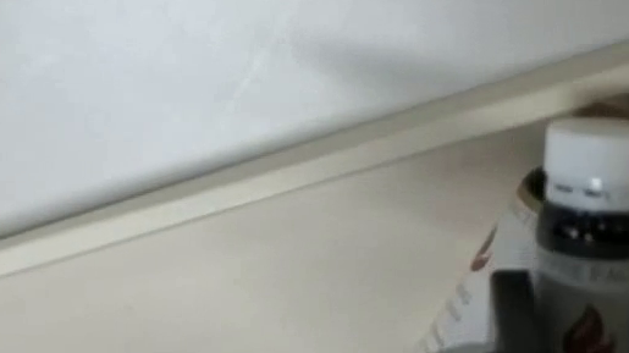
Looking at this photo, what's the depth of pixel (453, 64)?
Approx. 20.8 centimetres
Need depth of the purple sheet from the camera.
I can't find the purple sheet in this picture.
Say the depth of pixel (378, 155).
Approx. 19.2 centimetres
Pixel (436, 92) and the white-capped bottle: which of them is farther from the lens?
Pixel (436, 92)
